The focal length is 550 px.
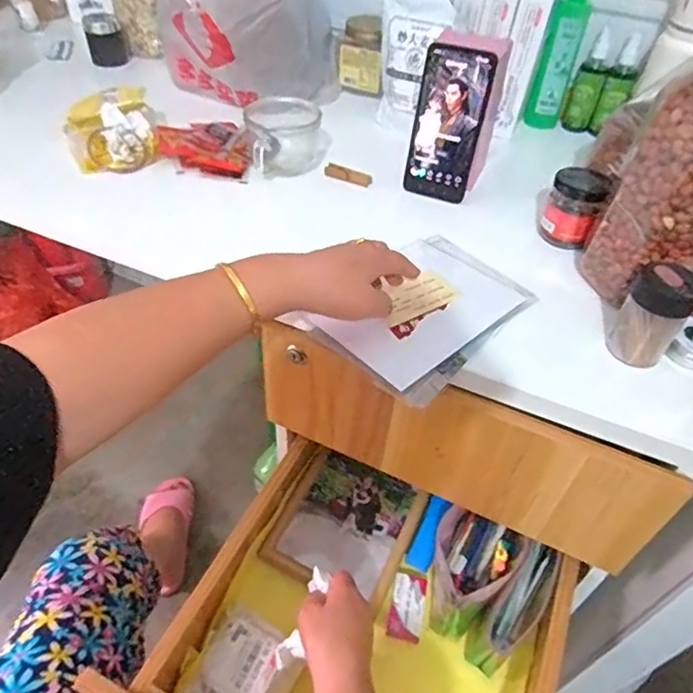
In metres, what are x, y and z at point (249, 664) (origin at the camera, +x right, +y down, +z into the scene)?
(-0.097, 0.318, 0.549)

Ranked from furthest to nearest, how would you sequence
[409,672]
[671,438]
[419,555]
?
[419,555] > [409,672] > [671,438]

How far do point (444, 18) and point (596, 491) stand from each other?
62.1 centimetres

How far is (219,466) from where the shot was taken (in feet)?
4.31

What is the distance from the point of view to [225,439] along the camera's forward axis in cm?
130.7

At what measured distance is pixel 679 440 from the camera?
1.418 ft

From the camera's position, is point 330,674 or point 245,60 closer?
point 330,674

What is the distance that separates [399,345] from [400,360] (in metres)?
0.02

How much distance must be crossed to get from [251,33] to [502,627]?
76.6cm

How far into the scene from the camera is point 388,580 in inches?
25.38

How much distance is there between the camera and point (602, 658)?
1.959 feet

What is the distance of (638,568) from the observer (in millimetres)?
575

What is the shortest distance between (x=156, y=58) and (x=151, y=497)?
84.4 centimetres

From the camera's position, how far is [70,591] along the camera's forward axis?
61.0cm

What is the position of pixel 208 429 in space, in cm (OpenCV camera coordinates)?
(-32.1, 19.2, 128.0)

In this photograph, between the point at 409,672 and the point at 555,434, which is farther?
the point at 409,672

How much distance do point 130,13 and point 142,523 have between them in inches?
36.37

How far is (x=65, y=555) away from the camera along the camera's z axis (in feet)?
2.14

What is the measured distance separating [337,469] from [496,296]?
312 millimetres

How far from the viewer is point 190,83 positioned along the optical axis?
2.822 ft

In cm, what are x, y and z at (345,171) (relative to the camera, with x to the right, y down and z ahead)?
(-0.2, -22.0, 69.1)

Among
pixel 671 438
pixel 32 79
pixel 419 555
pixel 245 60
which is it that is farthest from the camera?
pixel 32 79

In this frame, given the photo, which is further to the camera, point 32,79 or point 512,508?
point 32,79
